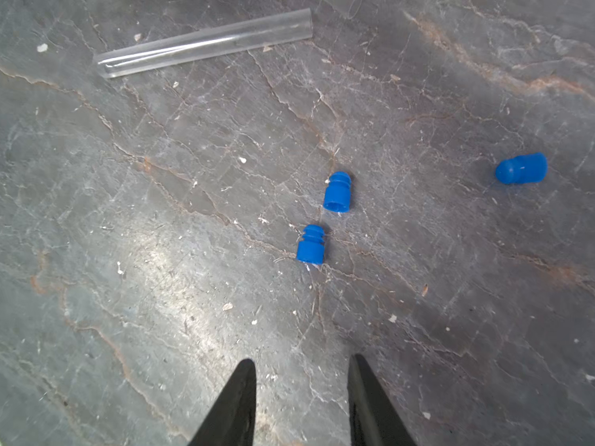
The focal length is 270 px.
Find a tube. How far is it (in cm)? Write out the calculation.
Position in the image: (284, 27)
Opposite edges: (95, 66), (311, 22)
Size in the image = sqrt((311 - 95)**2 + (66 - 22)**2) = 220 px
True size ~ 15.7 cm
Depth = focal length * true size / size in the image = 270 * 15.7 / 220 = 19.3 cm
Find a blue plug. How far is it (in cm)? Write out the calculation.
Position in the image: (310, 253)
Opposite edges: (309, 262), (315, 225)
Size in the image = sqrt((315 - 309)**2 + (262 - 225)**2) = 37 px
True size ~ 2.1 cm
Depth = focal length * true size / size in the image = 270 * 2.1 / 37 = 15.3 cm
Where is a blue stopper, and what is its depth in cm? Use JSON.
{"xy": [523, 169], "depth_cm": 15.4}
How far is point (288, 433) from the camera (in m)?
0.16
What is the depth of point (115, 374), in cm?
16.5
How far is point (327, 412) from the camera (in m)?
0.16
